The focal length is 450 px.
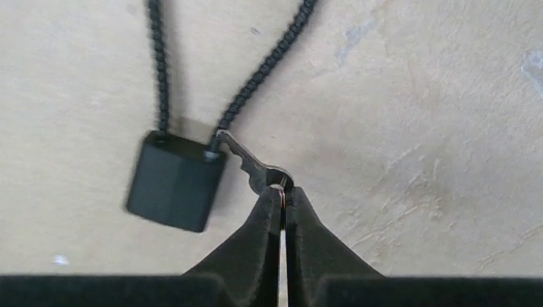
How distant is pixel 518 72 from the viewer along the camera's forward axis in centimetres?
16.7

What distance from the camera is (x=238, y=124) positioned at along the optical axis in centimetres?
18.2

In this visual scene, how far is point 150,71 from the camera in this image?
17.5 centimetres

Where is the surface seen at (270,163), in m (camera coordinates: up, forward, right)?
(-0.004, 0.187, 0.000)

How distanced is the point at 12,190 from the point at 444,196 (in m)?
0.19

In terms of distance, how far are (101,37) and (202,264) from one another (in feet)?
0.39

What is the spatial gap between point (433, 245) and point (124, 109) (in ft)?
0.47

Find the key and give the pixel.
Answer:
(251, 166)

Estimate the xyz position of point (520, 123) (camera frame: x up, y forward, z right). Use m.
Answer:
(0.012, 0.175, 0.099)

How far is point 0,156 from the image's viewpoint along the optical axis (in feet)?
0.63

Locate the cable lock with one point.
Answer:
(177, 178)

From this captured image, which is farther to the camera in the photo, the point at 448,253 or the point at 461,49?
the point at 448,253

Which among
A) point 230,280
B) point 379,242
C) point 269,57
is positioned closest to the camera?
point 230,280

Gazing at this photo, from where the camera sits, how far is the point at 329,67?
0.17 m

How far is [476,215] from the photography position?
0.626ft

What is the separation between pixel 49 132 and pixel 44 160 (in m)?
0.01

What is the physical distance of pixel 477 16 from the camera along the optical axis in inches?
6.31

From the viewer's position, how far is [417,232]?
0.641ft

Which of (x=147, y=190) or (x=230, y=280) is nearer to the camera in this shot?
(x=230, y=280)
